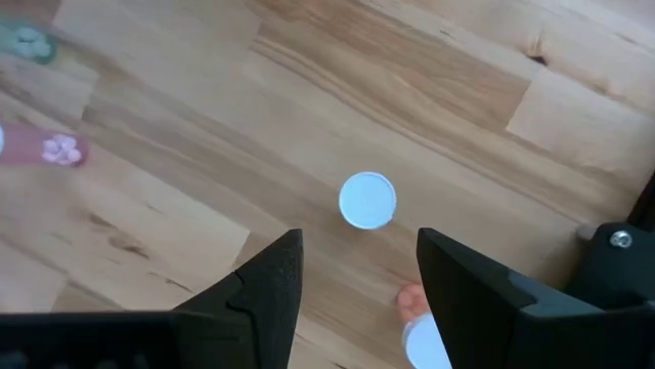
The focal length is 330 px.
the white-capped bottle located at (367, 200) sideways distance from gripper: right: 5 millimeters
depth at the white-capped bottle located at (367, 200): 150 millimeters
